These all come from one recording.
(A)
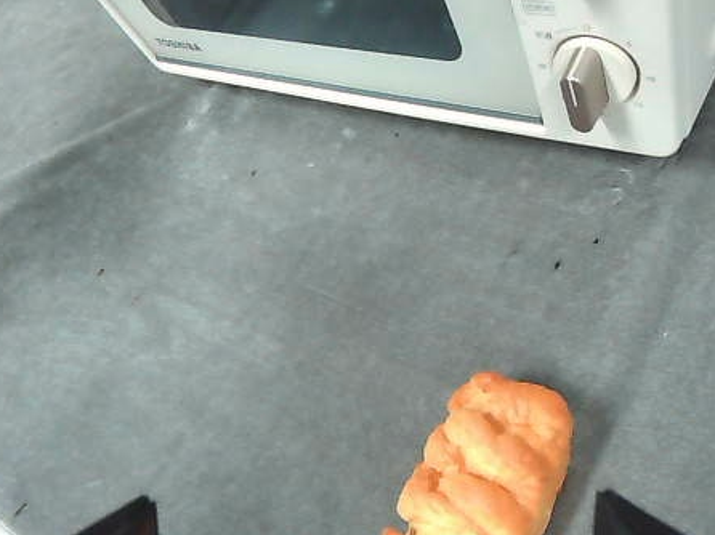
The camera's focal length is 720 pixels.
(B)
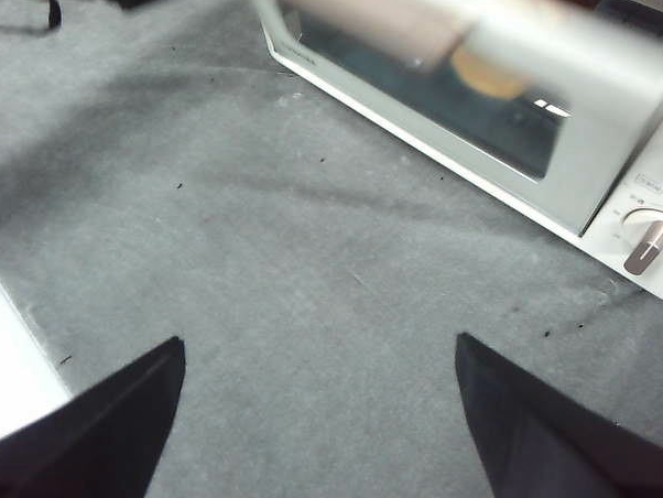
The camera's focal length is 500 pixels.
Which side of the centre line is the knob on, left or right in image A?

right

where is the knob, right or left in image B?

right

